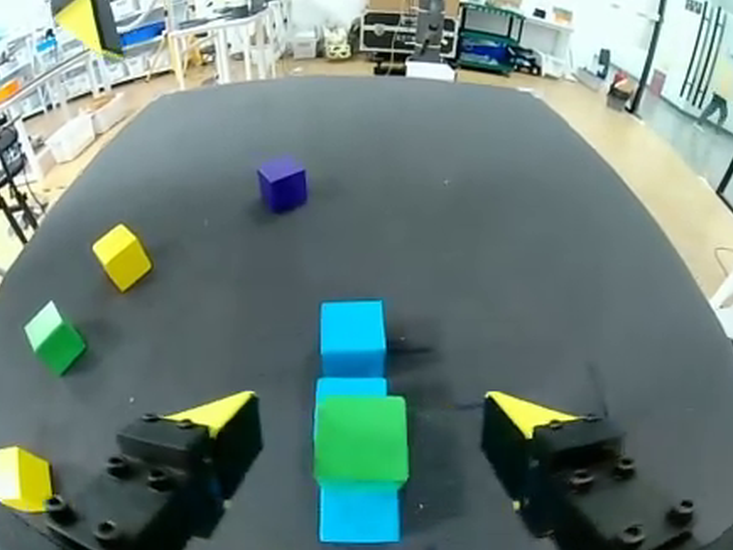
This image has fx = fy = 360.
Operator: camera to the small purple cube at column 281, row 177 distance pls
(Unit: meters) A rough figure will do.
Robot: Roughly 0.25 meters.
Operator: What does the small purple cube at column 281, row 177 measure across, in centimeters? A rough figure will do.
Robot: Roughly 3 centimeters.
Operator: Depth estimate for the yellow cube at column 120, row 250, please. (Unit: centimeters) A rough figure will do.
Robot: Roughly 19 centimeters.
